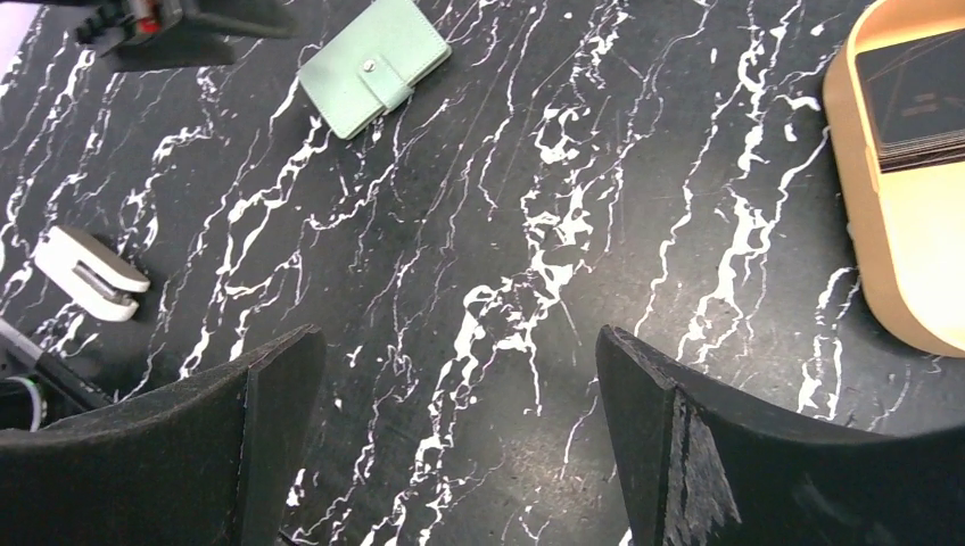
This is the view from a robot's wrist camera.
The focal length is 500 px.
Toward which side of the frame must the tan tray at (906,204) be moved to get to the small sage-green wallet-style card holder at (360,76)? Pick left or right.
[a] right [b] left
[b] left
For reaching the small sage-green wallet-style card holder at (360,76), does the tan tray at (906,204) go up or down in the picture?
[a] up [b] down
[a] up
